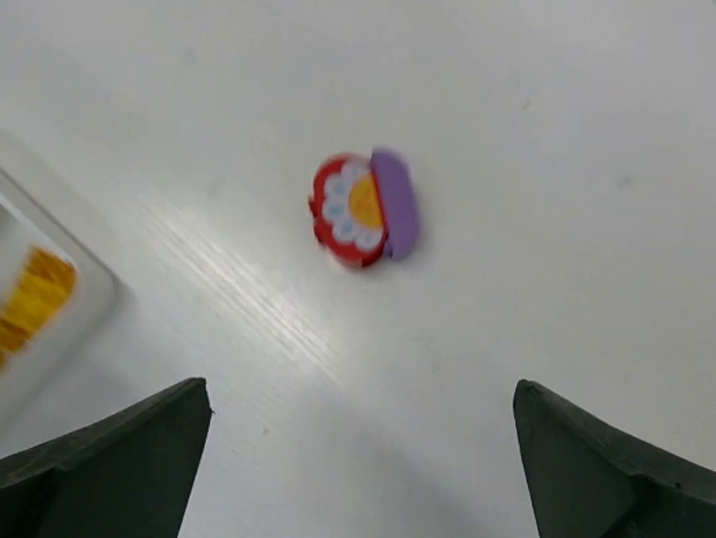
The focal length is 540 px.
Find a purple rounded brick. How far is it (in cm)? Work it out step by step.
Pixel: (388, 167)
Edges: (387, 150), (405, 256)
Span in pixels = √((405 - 387)² + (256 - 150)²) = 108 px
Actual span ≈ 6.3 cm
Distance = focal length × actual span / span in pixels = 540 × 6.3 / 108 = 31.5 cm
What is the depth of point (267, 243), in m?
0.342
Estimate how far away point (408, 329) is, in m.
0.338
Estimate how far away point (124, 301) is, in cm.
33.8
